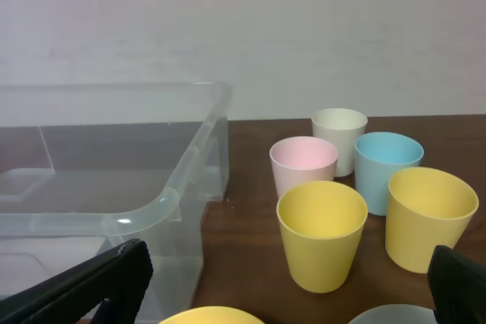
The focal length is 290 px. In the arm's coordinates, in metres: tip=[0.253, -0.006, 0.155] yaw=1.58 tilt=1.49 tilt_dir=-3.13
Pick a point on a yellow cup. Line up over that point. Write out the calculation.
Yellow cup: at (433, 205)
Spot straight below the gripper: below the picture
Error right in the picture ≈ 0.144 m
Error up in the picture ≈ 0.171 m
Picture right, in the arm's axes = (cos(yaw), sin(yaw)) = (cos(1.58), sin(1.58)) = (-0.009, 1.000)
Picture up, in the arm's axes = (-sin(yaw), cos(yaw)) = (-1.000, -0.009)
Move = error right · picture right + error up · picture up = 0.144 · (-0.009, 1.000) + 0.171 · (-1.000, -0.009) = (-0.172, 0.142) m
Goal = tip + move = (0.253, -0.006) + (-0.172, 0.142) = (0.081, 0.136) m
Distance to move = √((-0.172)² + 0.142²) = 0.223 m
Lined up before moving (within 0.02 m)? 0.223 ≥ 0.02, so no
